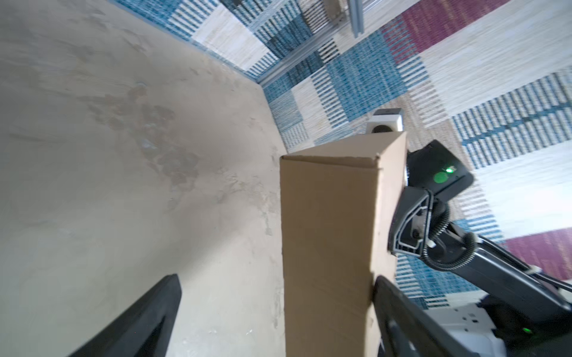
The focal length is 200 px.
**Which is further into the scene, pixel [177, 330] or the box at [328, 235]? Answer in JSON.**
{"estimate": "pixel [177, 330]"}

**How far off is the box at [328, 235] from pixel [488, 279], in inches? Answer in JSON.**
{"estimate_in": 13.3}

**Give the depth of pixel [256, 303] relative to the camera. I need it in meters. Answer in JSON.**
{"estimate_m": 0.364}

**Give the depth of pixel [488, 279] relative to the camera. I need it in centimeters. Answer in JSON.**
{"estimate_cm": 27.5}

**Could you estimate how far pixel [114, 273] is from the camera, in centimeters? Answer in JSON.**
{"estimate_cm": 21.4}

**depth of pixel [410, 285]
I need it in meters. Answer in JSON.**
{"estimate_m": 0.675}

